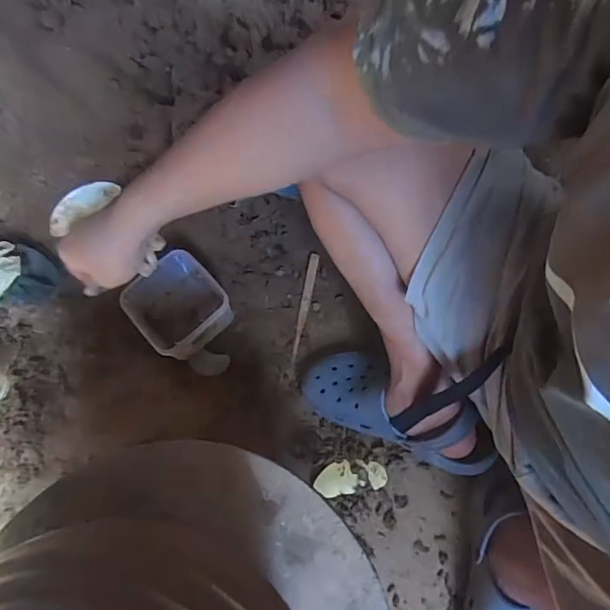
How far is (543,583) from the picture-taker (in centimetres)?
54.4

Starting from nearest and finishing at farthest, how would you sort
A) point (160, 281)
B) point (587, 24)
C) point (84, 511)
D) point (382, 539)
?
point (587, 24) < point (84, 511) < point (382, 539) < point (160, 281)

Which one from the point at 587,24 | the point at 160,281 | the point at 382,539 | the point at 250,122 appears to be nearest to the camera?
the point at 587,24

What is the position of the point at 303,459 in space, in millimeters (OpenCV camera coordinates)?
(-3, 233, 719)

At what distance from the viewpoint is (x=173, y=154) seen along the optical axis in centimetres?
41.8

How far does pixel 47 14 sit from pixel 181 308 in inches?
26.19

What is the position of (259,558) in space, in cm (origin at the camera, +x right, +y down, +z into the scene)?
(-4.2, 23.2, 43.8)

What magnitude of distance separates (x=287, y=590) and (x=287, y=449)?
300mm

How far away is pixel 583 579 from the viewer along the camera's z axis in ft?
1.433

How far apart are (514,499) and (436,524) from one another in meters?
0.126

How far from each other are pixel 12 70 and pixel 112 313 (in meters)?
0.558

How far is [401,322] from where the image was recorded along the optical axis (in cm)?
54.4

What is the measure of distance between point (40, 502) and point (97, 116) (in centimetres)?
75.1

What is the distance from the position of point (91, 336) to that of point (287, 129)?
0.598m

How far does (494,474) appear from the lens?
2.139ft

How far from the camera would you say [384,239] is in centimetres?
48.3

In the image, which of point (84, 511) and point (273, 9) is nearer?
point (84, 511)

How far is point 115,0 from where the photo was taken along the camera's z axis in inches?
33.39

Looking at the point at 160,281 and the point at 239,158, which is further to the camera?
the point at 160,281

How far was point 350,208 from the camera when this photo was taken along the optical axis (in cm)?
46.4

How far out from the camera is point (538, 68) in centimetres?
21.4

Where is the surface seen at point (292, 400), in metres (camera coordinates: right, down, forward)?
(-0.019, 0.152, 0.756)
